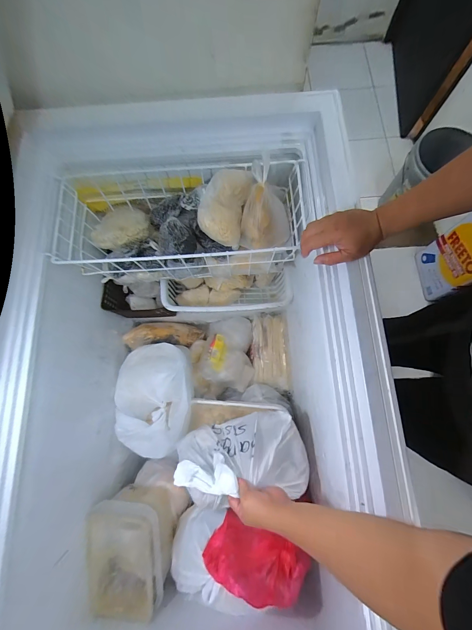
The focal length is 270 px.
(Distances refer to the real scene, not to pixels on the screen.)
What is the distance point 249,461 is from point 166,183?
648mm

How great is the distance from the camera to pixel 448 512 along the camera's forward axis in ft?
1.588

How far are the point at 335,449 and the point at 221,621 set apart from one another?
1.505 ft

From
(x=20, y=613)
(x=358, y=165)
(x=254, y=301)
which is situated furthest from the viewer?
(x=358, y=165)

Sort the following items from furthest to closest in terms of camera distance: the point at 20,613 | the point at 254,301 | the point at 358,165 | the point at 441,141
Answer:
the point at 358,165 → the point at 441,141 → the point at 254,301 → the point at 20,613

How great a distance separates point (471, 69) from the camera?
113.6 cm

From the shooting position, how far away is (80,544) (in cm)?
67.0

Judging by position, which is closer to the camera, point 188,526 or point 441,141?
point 188,526

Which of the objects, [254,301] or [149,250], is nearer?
[149,250]

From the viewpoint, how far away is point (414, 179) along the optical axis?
4.104 feet

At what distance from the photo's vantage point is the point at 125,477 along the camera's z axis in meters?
0.808

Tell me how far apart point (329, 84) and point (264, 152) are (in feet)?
6.880

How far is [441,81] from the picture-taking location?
143.3 centimetres

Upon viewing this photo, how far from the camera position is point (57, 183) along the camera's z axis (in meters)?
0.567

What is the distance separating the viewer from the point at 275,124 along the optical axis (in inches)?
21.25

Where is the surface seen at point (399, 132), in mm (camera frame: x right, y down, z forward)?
(988, -1102, 1627)

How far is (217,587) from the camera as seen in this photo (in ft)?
1.967

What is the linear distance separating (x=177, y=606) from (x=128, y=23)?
4.069 ft

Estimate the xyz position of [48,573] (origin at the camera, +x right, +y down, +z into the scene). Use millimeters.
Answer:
(-416, 573, 597)

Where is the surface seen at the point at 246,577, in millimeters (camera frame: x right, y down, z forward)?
(23, 564, 578)

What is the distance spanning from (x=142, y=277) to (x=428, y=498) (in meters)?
0.763

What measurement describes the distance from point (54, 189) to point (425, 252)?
4.352ft

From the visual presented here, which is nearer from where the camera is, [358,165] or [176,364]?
[176,364]
